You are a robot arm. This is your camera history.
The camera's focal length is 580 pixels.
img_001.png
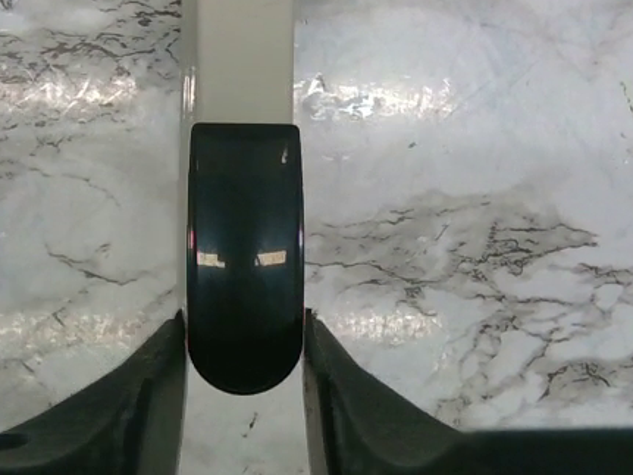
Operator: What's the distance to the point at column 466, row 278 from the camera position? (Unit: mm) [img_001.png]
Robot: 203 millimeters.
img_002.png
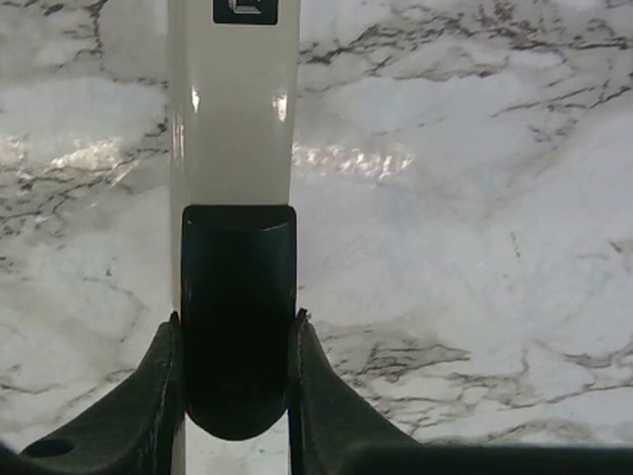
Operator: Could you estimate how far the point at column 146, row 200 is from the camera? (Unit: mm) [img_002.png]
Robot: 174 millimeters.
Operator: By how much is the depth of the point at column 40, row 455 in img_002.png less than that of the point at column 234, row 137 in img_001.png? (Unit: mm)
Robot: 61 millimeters.
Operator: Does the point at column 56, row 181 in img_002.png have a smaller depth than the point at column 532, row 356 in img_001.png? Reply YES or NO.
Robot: YES.
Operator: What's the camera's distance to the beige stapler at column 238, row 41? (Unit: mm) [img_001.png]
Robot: 135 millimeters.
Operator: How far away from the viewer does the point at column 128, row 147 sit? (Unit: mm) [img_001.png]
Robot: 178 millimeters.
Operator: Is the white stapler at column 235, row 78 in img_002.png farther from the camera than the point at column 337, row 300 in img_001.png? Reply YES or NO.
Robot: NO.
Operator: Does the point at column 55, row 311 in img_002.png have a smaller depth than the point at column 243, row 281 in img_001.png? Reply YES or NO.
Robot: NO.
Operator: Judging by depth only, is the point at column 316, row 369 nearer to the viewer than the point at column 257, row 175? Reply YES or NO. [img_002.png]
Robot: YES.
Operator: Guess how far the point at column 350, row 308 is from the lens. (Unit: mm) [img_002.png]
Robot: 206 millimeters.
